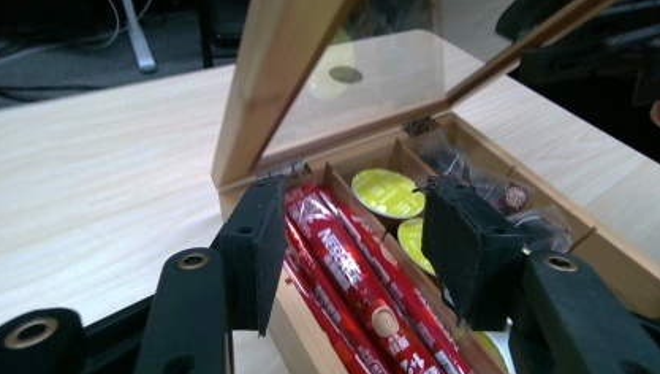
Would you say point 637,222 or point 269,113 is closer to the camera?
point 269,113

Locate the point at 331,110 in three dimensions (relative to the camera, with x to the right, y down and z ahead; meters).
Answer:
(0.001, -0.047, 0.210)

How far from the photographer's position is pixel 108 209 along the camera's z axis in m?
0.295

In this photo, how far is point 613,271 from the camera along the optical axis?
0.788 feet

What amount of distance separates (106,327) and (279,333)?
6.37 inches

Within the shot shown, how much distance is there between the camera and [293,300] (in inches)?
7.18

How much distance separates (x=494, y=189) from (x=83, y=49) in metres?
2.026

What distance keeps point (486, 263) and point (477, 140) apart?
254mm

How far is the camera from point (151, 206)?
302mm

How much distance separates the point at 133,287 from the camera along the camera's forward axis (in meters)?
0.251

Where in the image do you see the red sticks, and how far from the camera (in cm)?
(348,265), 19.4 cm

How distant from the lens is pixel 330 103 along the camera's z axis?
20.1cm

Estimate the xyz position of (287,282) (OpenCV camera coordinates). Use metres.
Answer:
(-0.024, 0.053, 0.189)

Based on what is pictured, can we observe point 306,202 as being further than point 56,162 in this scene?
No

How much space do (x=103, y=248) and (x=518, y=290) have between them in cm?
29.6

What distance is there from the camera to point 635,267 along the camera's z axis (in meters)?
0.229

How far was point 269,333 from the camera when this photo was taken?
24.1 cm

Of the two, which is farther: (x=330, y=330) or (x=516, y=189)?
(x=516, y=189)
